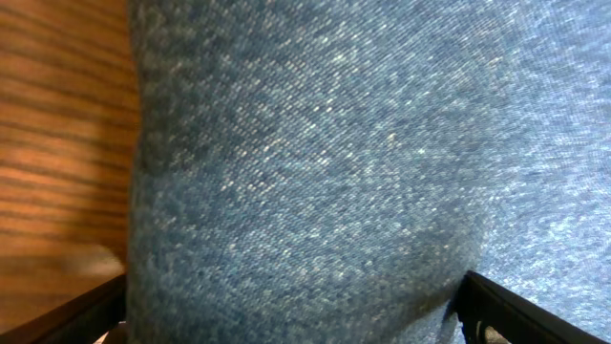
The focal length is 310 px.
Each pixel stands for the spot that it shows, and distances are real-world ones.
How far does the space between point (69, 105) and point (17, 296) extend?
0.055 meters

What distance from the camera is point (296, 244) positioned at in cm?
7.8

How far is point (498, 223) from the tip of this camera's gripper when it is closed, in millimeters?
65

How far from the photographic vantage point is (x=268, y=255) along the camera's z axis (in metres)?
0.077

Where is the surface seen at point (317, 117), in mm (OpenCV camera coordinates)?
(3, -14, 78)

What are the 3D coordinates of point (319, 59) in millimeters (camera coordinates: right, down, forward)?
(3, -28, 77)

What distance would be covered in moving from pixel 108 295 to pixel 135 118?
49 mm

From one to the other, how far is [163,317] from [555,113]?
0.131m

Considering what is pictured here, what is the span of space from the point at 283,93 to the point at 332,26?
2.1 cm

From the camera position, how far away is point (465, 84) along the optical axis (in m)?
0.090

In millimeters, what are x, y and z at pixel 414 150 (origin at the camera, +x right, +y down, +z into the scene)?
(30, -6, 87)

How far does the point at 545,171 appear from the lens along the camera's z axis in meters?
0.103

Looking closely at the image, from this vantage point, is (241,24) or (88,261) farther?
(88,261)

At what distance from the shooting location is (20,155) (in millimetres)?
81

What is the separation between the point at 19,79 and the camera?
7.8 cm

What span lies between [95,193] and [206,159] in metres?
0.042

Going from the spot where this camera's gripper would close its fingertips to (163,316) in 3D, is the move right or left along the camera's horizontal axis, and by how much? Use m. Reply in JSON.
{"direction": "left", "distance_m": 0.033}

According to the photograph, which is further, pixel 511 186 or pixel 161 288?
pixel 511 186

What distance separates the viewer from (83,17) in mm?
81

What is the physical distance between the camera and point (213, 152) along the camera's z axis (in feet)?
0.240

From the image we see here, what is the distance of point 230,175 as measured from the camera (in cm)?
7.4

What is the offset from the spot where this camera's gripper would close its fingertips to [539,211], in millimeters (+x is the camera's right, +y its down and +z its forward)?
(80, -21, 9)

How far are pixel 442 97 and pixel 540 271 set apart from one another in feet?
0.243
